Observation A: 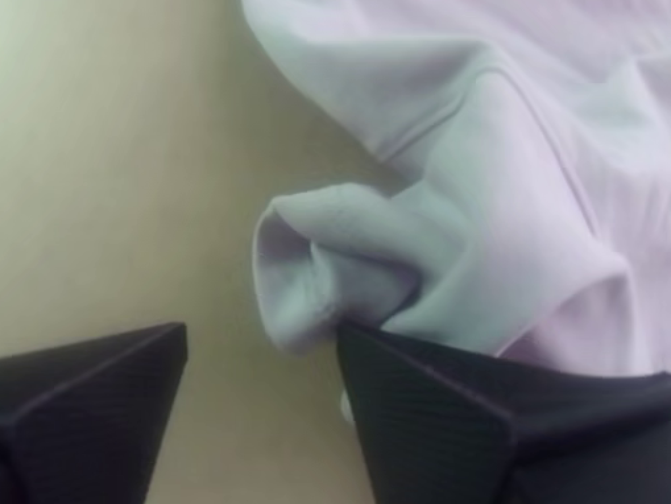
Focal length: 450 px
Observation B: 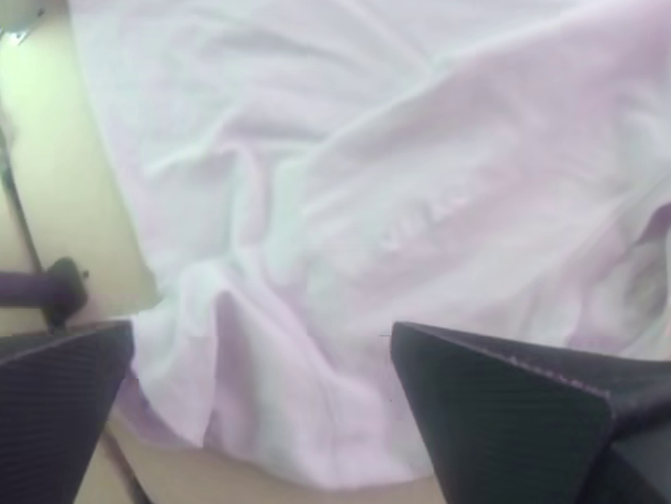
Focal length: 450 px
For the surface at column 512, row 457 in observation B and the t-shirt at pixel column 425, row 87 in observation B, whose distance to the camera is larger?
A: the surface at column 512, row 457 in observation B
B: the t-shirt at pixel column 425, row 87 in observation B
B
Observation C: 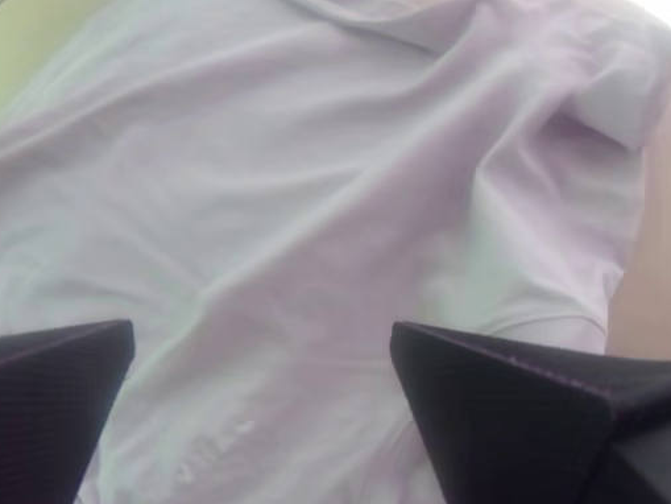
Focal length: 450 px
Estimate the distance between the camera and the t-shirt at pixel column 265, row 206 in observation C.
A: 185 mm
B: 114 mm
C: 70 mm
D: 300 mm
D
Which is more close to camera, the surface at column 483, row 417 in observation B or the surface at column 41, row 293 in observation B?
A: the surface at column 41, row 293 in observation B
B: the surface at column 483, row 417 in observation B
B
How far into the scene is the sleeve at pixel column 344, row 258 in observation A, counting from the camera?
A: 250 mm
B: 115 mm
B
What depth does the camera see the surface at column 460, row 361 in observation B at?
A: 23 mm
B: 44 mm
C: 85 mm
C
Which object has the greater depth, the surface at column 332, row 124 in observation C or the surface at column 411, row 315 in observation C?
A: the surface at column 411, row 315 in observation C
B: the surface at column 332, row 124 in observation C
B
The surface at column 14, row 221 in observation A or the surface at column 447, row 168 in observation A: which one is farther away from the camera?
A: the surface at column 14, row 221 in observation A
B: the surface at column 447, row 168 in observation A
A
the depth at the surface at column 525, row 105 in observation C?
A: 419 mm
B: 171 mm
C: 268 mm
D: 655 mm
C
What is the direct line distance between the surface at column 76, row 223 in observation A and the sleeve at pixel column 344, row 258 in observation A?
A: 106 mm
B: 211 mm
A
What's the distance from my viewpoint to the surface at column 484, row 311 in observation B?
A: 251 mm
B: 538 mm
A
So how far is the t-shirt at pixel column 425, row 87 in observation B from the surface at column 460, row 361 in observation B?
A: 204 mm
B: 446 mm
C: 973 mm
A
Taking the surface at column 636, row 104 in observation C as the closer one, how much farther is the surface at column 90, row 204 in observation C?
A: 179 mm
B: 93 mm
B
